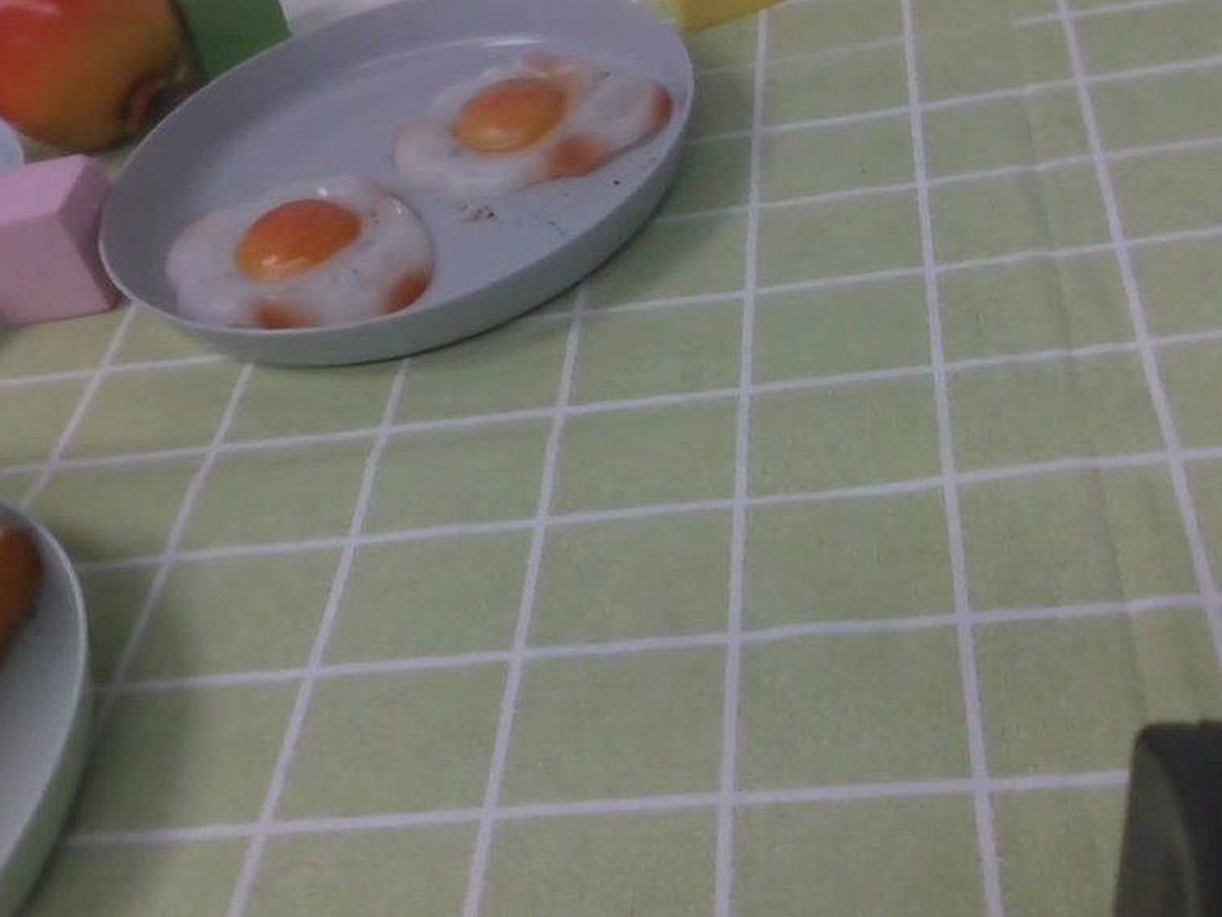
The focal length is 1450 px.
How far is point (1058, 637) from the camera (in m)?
0.289
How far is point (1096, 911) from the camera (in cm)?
24.7
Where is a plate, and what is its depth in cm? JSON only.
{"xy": [296, 120], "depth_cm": 50.0}
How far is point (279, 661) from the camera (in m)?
0.328
